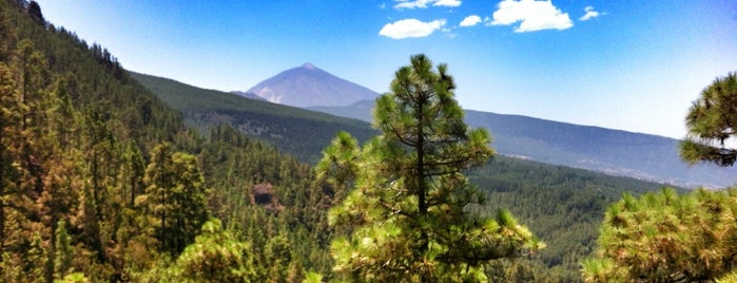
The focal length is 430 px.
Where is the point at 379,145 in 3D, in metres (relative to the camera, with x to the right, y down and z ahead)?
(0.22, 0.08, 8.97)

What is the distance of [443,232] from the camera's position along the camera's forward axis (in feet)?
27.7

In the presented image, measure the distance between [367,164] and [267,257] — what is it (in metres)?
70.6

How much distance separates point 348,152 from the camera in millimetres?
9016

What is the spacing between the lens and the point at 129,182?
190ft

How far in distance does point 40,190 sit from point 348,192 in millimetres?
54717

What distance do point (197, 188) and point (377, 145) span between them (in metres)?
45.9

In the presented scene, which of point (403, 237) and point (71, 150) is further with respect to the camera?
point (71, 150)

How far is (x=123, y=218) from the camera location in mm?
50094

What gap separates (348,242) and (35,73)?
9312 centimetres

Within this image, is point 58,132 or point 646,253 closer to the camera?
point 646,253

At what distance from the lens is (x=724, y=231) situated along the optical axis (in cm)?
768

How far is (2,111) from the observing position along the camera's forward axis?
3878cm

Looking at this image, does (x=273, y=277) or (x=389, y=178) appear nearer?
(x=389, y=178)

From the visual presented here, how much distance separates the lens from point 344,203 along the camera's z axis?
30.5ft

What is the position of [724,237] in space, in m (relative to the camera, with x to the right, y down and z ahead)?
(6.47, 1.73, 7.77)

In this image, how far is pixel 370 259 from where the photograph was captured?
7.69 meters

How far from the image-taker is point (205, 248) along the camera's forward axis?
13.6 meters

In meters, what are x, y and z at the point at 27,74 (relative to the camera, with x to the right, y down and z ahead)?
(-48.33, -9.50, 60.72)

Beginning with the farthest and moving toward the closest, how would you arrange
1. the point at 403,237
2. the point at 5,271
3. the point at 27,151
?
the point at 27,151
the point at 5,271
the point at 403,237

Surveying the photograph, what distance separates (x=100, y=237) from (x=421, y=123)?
2037 inches

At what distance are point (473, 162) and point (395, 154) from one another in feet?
5.42

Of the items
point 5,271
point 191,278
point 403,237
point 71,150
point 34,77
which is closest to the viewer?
point 403,237
